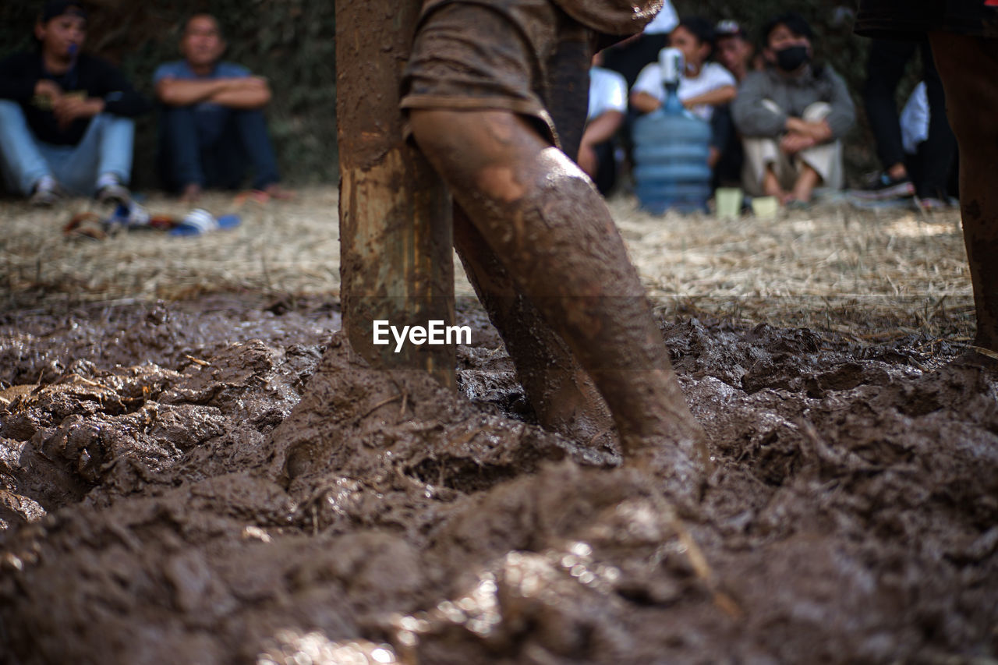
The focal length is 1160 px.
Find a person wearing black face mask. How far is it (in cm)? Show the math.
Pixel: (791, 118)
Edges: (791, 12), (794, 206)
Span in pixels = √((794 − 791)² + (206 − 12)²) = 194 px
Actual span ≈ 79.9 cm
Distance = focal length × actual span ÷ span in pixels = 1160 × 79.9 ÷ 194 = 477.8 cm
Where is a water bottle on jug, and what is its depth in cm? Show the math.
Pixel: (670, 150)
Edges: (669, 48), (673, 208)
Span in pixels = √((673 − 669)² + (208 − 48)²) = 160 px
Actual span ≈ 66.5 cm
Distance = focal length × actual span ÷ span in pixels = 1160 × 66.5 ÷ 160 = 482.1 cm
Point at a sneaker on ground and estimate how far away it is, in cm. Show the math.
Pixel: (886, 188)
Edges: (852, 192), (914, 185)
Span in pixels = √((914 − 852)² + (192 − 185)²) = 62 px
Actual span ≈ 25.1 cm
Distance = focal length × actual span ÷ span in pixels = 1160 × 25.1 ÷ 62 = 469.6 cm
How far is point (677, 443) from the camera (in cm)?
218.6
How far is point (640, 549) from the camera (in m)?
2.035
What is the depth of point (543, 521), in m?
2.067
